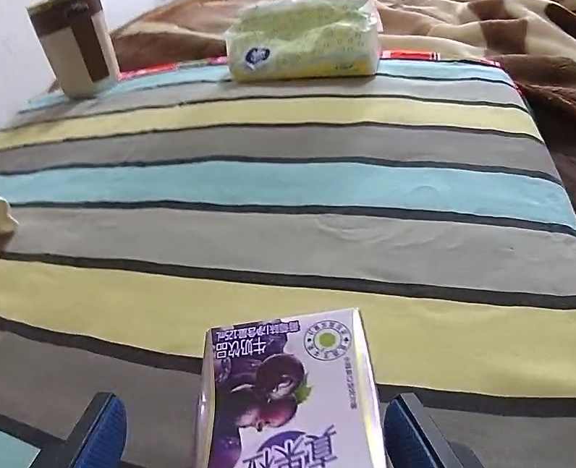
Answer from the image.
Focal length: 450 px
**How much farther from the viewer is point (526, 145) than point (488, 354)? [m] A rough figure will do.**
0.11 metres

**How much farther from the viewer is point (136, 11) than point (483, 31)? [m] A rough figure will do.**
1.08 metres

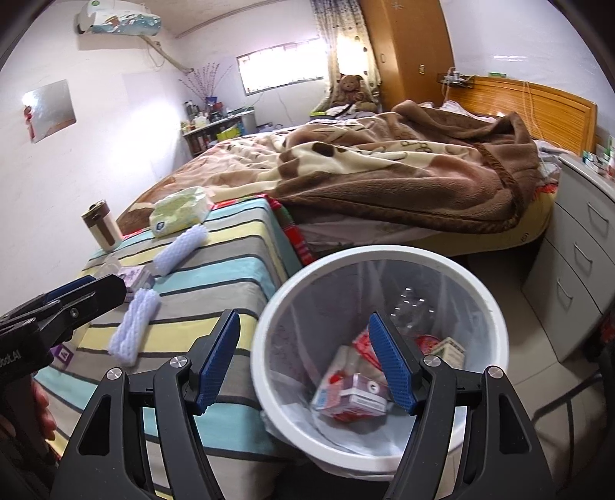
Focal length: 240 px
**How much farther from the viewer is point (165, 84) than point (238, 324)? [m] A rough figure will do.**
1.56 metres

